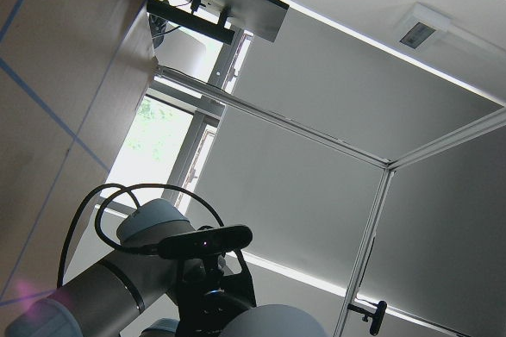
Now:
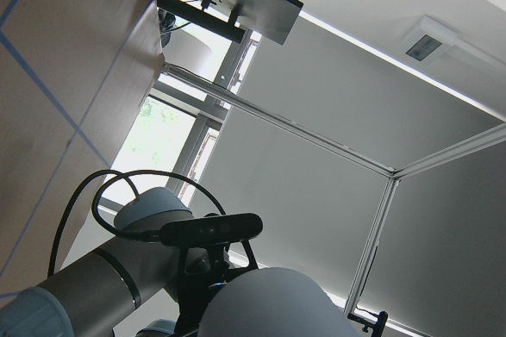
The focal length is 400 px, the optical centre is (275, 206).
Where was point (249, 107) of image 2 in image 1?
[244, 105]
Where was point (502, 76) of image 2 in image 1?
[498, 61]
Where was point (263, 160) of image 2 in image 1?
[261, 155]
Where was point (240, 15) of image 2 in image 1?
[230, 16]
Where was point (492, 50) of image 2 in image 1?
[486, 35]
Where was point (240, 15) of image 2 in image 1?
[229, 17]
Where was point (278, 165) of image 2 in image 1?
[277, 158]
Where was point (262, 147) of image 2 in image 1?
[260, 142]
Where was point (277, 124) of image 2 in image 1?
[271, 121]
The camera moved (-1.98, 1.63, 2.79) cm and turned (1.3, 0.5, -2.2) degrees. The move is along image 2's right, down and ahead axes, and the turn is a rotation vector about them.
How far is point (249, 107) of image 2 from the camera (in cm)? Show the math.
In image 1: (244, 105)
Lens distortion: small
With the camera's turn undone = (244, 105) rotated by (-1.3, -0.5, 2.2) degrees = (244, 113)
Disparity in y = 113 − 107 = 6 px, too small to triangulate
Estimated depth ≈ 138.0 cm
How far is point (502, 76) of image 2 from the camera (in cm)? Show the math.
In image 1: (498, 61)
Lens distortion: small
With the camera's turn undone = (498, 61) rotated by (-1.3, -0.5, 2.2) degrees = (497, 80)
Disparity in x = 497 − 502 = -5 px, too small to triangulate
Estimated depth ≈ 256.7 cm
